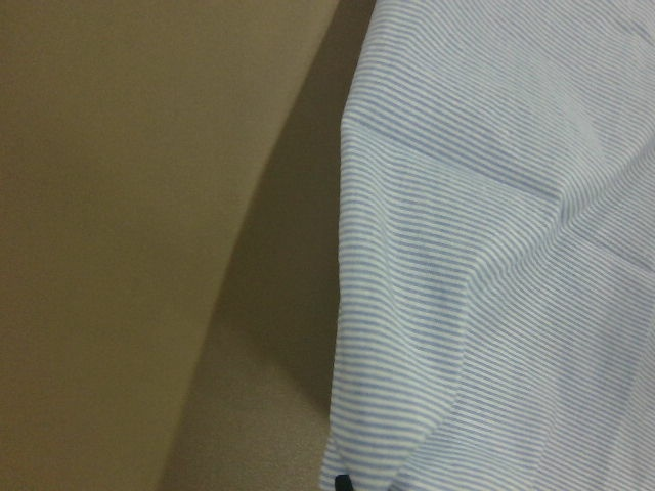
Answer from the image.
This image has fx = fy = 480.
If I'm looking through this camera, how far away is the spot at pixel (x=335, y=90)? Roughly 0.20 metres
Which object has the greater depth, the spot at pixel (x=397, y=346) or the spot at pixel (x=181, y=275)? The spot at pixel (x=181, y=275)
Tell me how far into the scene the spot at pixel (x=417, y=173) sits, measured from the camera. Roughly 0.19 metres
